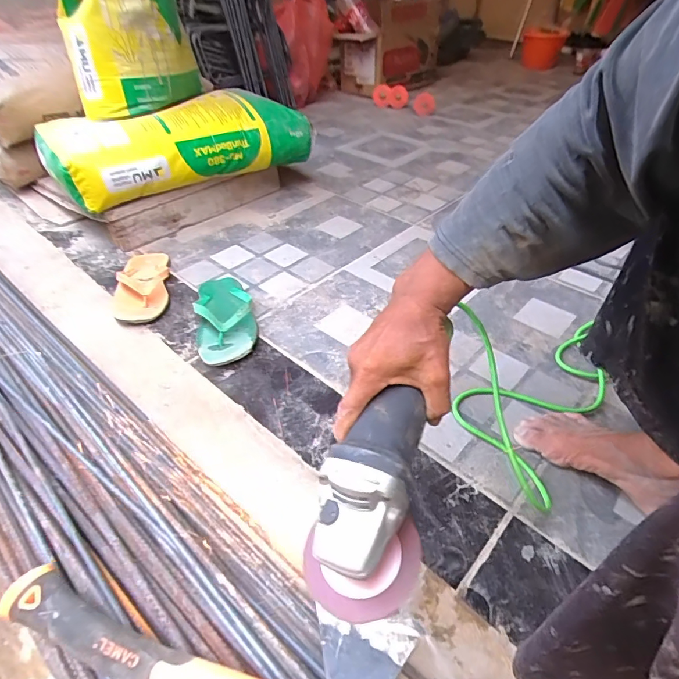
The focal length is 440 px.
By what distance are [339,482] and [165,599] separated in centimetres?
23.3

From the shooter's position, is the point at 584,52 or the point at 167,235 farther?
the point at 584,52

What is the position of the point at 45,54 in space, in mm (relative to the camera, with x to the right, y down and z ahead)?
(-648, -628, 969)

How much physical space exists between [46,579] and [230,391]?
0.309 metres

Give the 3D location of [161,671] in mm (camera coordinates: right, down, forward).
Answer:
(-140, 261, 345)

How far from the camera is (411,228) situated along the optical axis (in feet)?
3.299

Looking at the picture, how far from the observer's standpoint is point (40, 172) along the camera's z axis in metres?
1.010

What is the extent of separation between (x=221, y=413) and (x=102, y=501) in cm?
18.2

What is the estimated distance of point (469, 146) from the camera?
1362 millimetres

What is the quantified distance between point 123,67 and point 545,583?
1058 mm

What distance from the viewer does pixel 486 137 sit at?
1404 millimetres

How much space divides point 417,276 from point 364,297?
0.418 m

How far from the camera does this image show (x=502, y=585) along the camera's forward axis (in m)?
0.462

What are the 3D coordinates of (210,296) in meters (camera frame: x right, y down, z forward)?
(-0.231, -0.076, 0.785)

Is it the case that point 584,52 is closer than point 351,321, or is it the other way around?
point 351,321

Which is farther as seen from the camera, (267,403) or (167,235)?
(167,235)

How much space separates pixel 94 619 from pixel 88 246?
0.759 metres

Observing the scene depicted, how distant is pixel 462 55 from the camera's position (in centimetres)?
228.6

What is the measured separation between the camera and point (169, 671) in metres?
0.345

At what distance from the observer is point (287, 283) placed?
2.782ft

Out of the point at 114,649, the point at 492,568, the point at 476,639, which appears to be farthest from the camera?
the point at 492,568

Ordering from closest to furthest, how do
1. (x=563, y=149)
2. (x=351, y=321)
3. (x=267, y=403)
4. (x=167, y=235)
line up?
(x=563, y=149) → (x=267, y=403) → (x=351, y=321) → (x=167, y=235)

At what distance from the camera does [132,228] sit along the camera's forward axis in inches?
35.08
